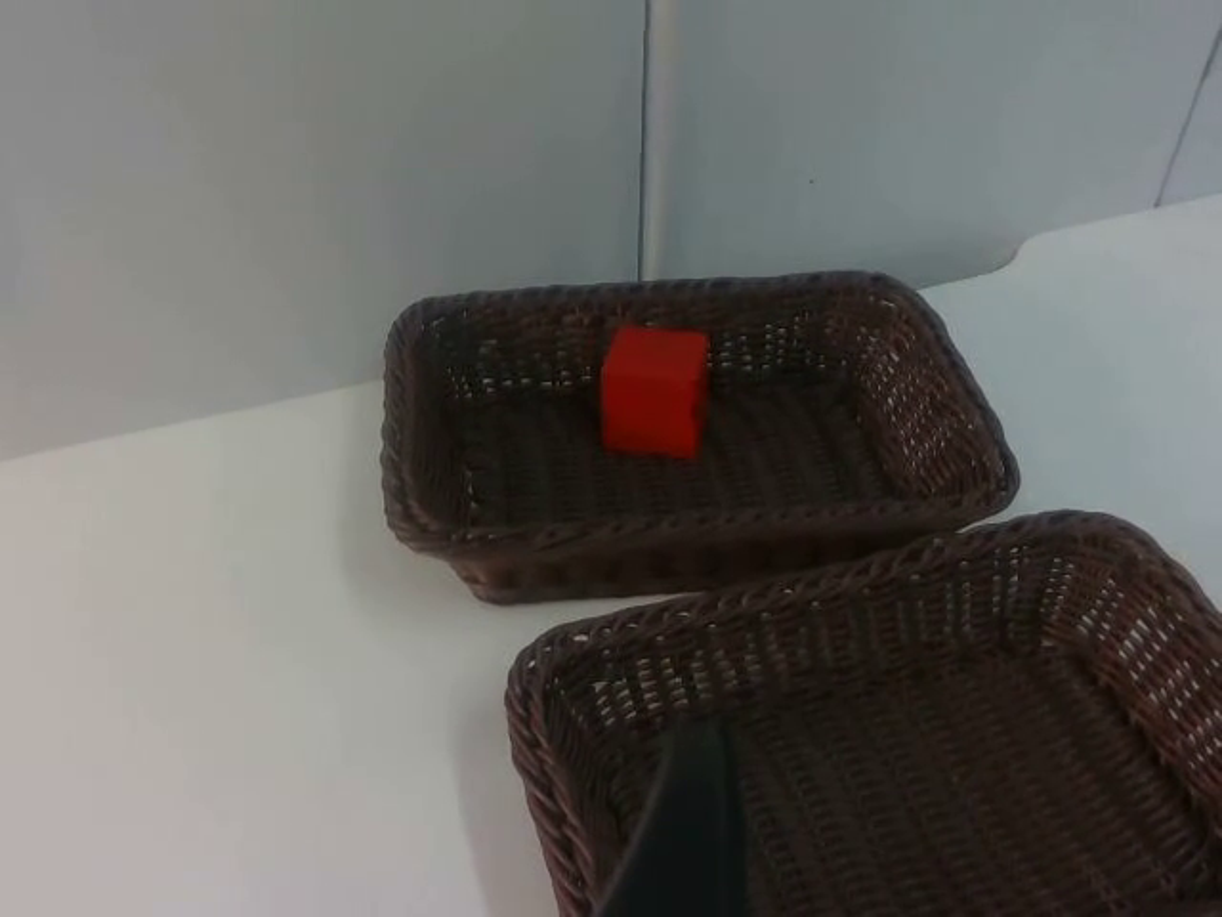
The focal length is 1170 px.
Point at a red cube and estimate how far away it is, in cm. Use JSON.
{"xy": [655, 371], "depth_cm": 59.0}
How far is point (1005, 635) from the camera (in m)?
0.537
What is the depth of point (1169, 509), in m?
0.623
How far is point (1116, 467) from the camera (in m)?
0.646
